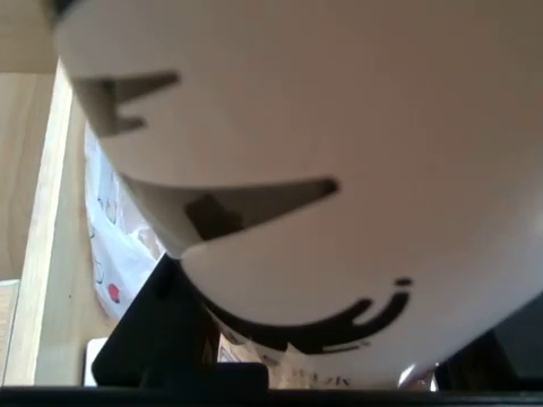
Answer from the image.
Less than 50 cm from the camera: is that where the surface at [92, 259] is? Yes.
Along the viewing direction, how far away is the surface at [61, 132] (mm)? Roughly 352 mm.
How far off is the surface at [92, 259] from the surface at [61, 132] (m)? Roughly 0.14 m.
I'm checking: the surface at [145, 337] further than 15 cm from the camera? No.
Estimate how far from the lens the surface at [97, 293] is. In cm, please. Roughly 44 cm.
